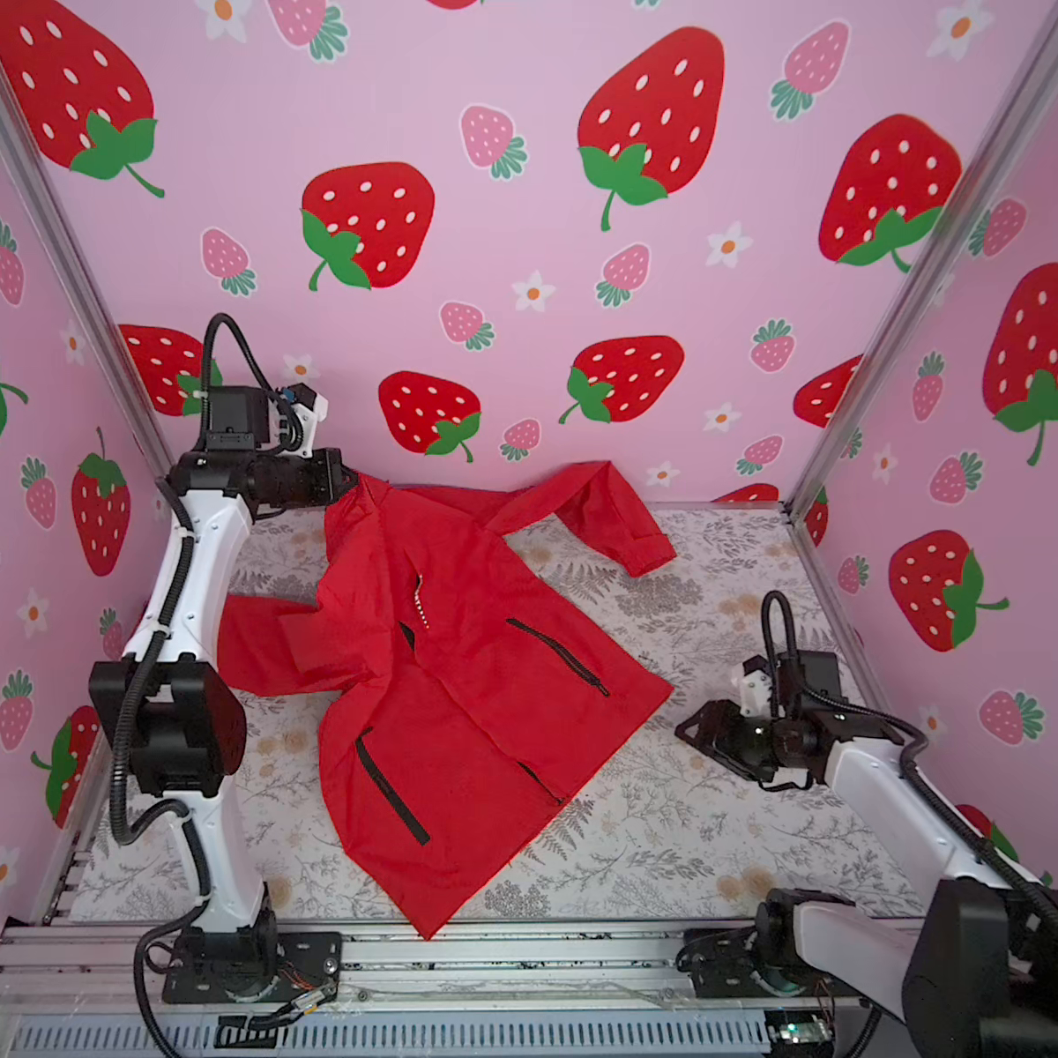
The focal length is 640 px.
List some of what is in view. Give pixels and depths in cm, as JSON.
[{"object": "aluminium front rail frame", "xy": [591, 989], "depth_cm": 74.0}]
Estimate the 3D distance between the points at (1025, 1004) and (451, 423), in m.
0.970
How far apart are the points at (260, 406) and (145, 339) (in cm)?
44.0
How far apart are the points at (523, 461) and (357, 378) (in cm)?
33.4
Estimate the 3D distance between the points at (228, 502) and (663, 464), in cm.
86.1
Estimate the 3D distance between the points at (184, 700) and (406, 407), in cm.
72.4
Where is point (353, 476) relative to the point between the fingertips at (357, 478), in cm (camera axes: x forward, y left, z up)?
-1.5, 0.4, 0.0
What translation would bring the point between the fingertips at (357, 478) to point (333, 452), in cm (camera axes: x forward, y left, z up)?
-10.1, 1.2, 1.6
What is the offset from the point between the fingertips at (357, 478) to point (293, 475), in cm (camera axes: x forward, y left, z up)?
-12.2, 5.5, -1.4
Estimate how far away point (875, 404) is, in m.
1.055
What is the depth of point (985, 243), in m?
0.835
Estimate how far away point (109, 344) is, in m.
0.969
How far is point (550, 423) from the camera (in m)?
1.138
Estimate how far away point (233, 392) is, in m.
0.669
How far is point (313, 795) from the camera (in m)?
0.872
